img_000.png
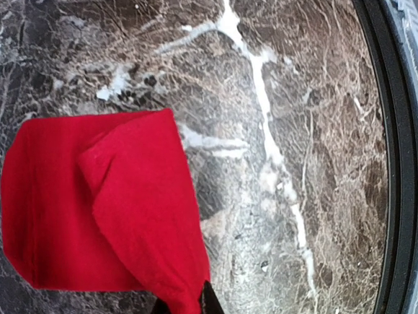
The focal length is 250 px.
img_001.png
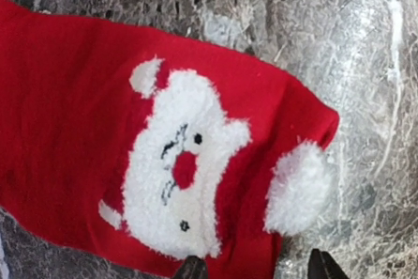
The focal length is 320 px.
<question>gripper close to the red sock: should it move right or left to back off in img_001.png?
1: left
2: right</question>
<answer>2</answer>
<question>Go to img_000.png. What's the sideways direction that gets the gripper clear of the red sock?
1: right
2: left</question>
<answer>1</answer>
